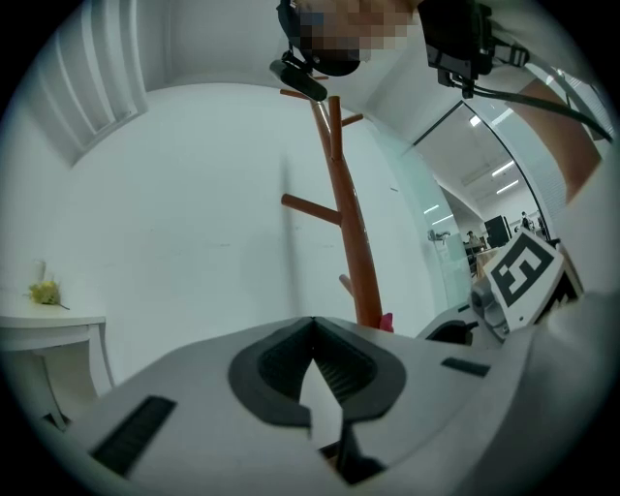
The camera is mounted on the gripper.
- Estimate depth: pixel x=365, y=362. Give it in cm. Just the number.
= 5.6
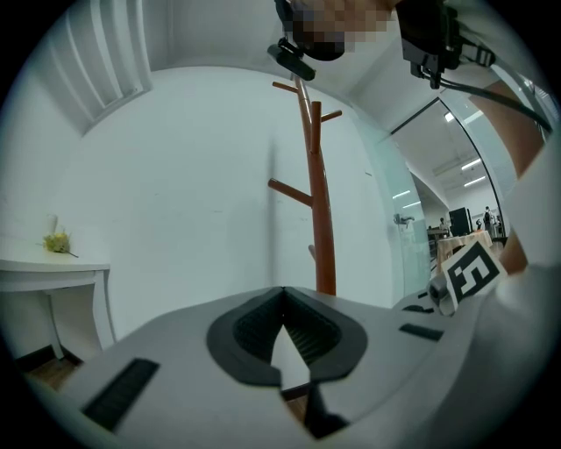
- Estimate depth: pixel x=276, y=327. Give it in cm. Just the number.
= 9.3
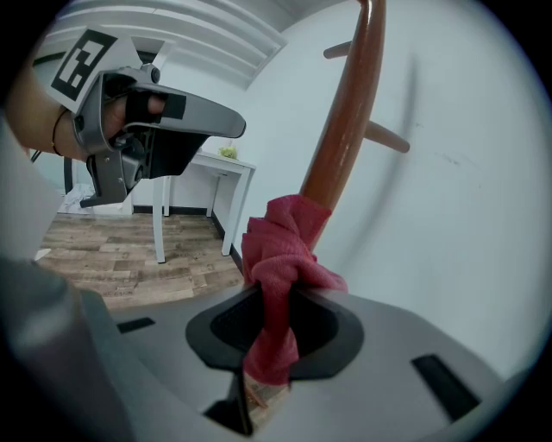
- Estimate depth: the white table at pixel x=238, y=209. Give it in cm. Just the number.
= 85.6
